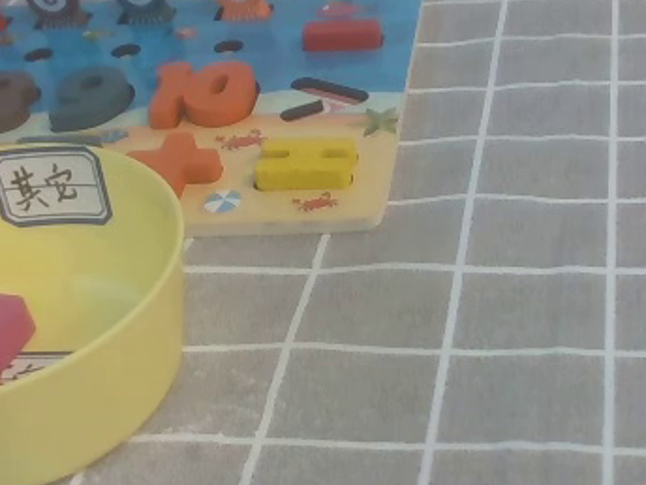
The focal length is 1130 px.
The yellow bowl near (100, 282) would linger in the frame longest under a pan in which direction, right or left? Left.
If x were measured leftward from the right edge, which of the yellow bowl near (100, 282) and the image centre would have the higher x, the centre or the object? The object.
